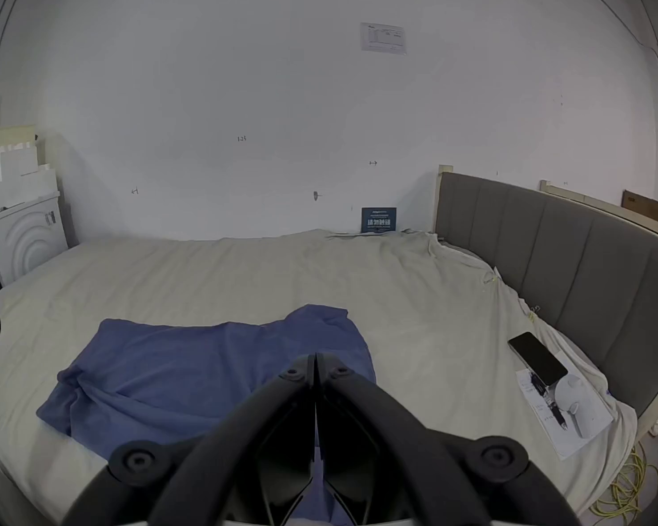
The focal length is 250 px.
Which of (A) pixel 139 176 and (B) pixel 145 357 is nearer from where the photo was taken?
(B) pixel 145 357

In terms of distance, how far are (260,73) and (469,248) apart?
115.0 cm

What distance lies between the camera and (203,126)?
97.4 centimetres

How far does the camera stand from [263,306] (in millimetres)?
613

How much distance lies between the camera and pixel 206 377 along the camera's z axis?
1.295 feet

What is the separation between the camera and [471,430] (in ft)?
0.98

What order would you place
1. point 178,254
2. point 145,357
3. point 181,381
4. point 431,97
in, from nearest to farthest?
point 181,381, point 145,357, point 178,254, point 431,97

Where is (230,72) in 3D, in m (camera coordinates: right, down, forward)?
(-0.448, -0.871, 0.878)

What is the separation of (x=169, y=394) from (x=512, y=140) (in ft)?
5.83

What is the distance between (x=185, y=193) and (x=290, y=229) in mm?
566

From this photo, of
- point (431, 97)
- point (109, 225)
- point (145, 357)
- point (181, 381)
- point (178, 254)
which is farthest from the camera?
point (109, 225)

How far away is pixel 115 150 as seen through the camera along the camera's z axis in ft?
3.11

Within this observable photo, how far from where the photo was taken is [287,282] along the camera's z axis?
0.72m

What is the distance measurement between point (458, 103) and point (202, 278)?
54.56 inches

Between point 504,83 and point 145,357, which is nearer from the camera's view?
point 145,357

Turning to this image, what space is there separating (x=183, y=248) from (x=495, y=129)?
1.69m

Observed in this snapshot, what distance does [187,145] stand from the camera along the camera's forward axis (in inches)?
39.30

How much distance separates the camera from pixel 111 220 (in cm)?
109.9

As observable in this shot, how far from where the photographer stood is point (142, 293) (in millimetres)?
621

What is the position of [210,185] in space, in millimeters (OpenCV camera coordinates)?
(-568, -371, 1090)

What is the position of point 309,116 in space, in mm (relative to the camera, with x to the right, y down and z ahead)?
(-85, -655, 1005)

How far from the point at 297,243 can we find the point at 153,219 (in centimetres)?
82.5

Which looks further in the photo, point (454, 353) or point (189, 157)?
point (189, 157)
